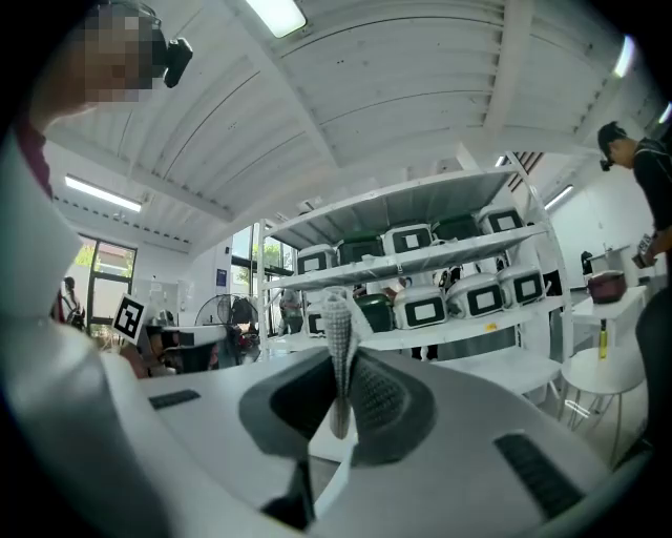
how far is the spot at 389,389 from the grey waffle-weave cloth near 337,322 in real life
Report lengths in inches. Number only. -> 1.8
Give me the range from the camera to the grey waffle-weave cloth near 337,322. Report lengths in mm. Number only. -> 91
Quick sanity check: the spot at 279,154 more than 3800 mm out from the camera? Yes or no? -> no
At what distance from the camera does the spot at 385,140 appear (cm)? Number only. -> 150.1
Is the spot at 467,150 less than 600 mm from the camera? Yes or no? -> no
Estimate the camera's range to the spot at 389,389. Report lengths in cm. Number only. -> 6.3
